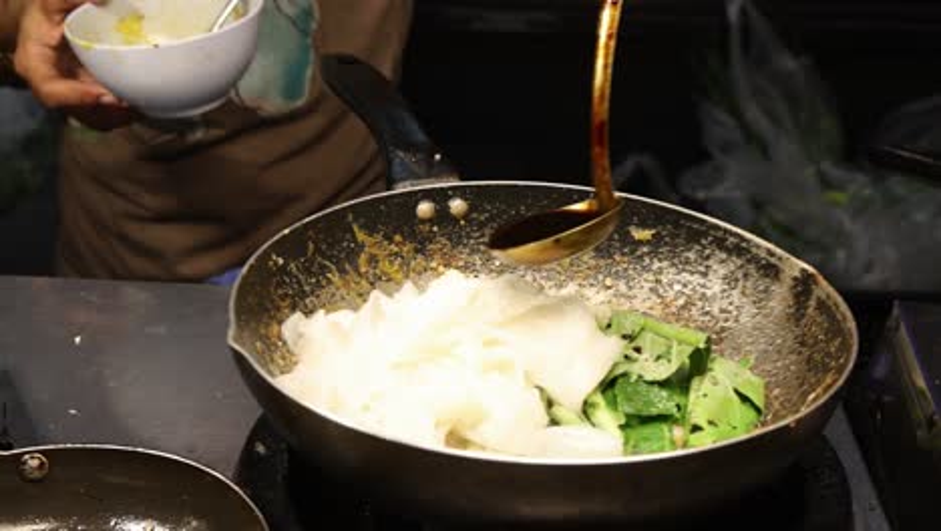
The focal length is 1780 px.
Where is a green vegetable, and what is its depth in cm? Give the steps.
Location: (670, 389)
Edge pixels: (551, 407), (763, 399)
Apparent size = √((763 − 551)² + (407 − 399)²) = 212 px
True size ≈ 11.2 cm
Distance from the camera = focal length × true size / apparent size = 1780 × 11.2 / 212 = 94.0 cm
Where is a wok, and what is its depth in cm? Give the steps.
Location: (614, 274)
Edge pixels: (240, 274), (837, 389)
Apparent size = √((837 − 240)² + (389 − 274)²) = 608 px
True size ≈ 33.3 cm
Distance from the camera = focal length × true size / apparent size = 1780 × 33.3 / 608 = 97.5 cm
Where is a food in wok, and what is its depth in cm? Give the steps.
Location: (519, 371)
Edge pixels: (286, 342), (761, 395)
Apparent size = √((761 − 286)² + (395 − 342)²) = 478 px
True size ≈ 24.9 cm
Distance from the camera = focal length × true size / apparent size = 1780 × 24.9 / 478 = 92.7 cm
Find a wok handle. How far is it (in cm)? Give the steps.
Location: (387, 121)
Edge pixels: (332, 55), (437, 182)
Apparent size = √((437 − 332)² + (182 − 55)²) = 165 px
True size ≈ 9.9 cm
Distance from the camera = focal length × true size / apparent size = 1780 × 9.9 / 165 = 106.8 cm
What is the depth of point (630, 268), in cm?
103.9
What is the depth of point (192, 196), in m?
1.355
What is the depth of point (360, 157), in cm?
137.8
